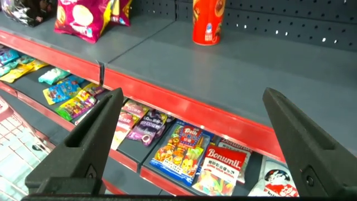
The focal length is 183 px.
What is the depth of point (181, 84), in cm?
31.3
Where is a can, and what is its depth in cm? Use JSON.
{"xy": [207, 21], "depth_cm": 38.2}
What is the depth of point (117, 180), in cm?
104.5
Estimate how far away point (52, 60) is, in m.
0.448
